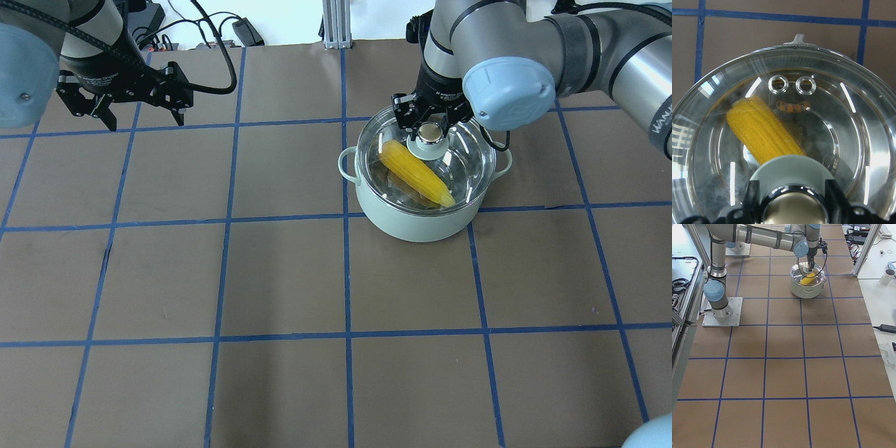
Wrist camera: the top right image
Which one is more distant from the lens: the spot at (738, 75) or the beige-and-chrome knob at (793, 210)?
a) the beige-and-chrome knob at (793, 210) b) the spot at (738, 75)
b
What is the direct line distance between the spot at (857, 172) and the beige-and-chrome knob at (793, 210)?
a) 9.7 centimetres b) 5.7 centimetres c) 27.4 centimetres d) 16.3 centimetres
d
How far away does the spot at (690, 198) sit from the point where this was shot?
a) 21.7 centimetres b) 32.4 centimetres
a
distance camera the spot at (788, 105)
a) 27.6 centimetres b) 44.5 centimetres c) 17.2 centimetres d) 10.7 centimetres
a
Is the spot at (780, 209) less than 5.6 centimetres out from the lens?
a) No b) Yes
a
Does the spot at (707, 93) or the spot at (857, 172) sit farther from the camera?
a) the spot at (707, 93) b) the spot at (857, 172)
b
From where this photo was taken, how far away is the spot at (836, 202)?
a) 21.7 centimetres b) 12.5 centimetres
b
